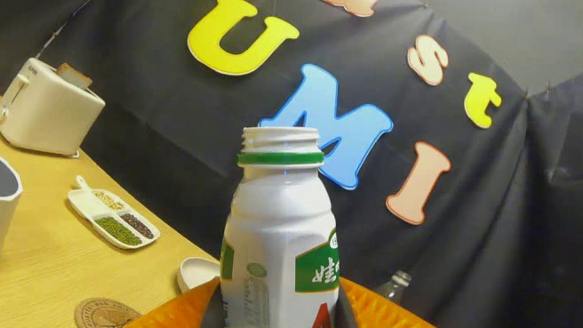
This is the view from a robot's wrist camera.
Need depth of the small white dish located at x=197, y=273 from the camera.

44.3 centimetres

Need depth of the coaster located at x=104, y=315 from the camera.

22.3 centimetres

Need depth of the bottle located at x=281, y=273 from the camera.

10.6 centimetres

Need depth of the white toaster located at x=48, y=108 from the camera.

43.4 centimetres

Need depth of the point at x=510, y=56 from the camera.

104.6 centimetres

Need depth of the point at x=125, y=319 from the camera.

23.8 centimetres

